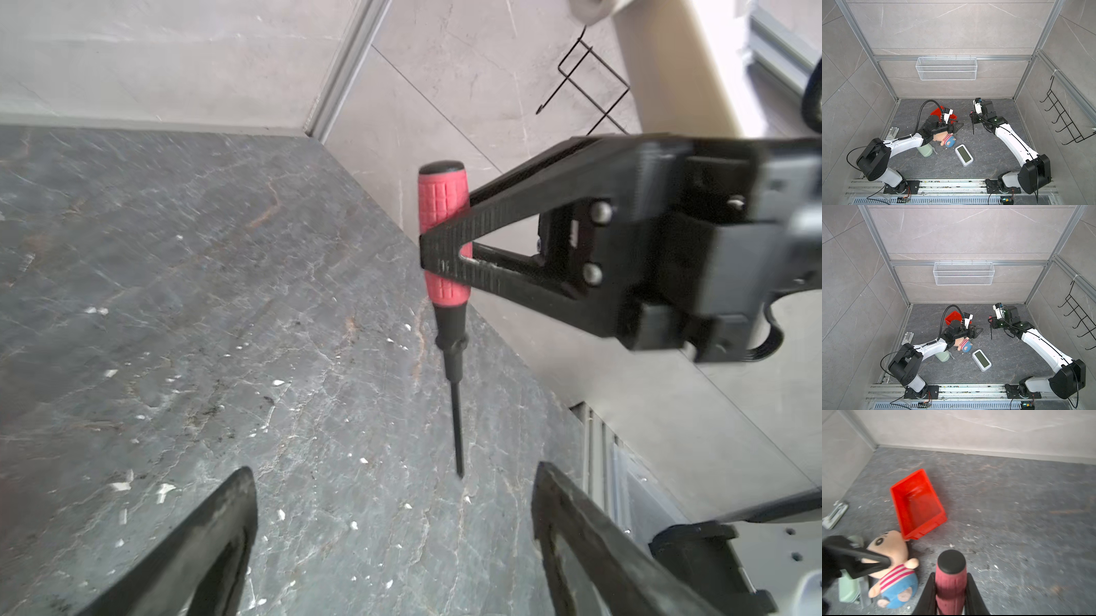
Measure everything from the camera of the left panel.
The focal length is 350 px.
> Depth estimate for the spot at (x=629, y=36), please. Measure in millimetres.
About 118 mm.
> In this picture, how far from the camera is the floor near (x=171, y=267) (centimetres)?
About 32.0 cm.
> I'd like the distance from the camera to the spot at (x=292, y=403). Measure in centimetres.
About 31.6 cm.
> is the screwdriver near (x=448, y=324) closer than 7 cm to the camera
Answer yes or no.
No.
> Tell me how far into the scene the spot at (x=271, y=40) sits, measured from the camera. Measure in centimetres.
About 49.0 cm.
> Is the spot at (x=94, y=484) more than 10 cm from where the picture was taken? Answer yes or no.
Yes.
